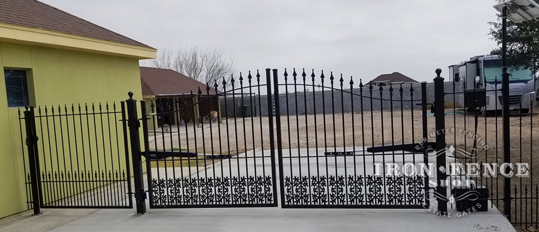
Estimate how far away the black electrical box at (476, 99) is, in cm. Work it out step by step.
Opposite edges: (463, 99), (486, 99)
Actual size ≈ 27.0 cm
Size in pixels = 486 − 463 = 23 px
Focal length ≈ 380 px
Distance = focal length × actual size / size in pixels = 380 × 27.0 / 23 = 446.1 cm
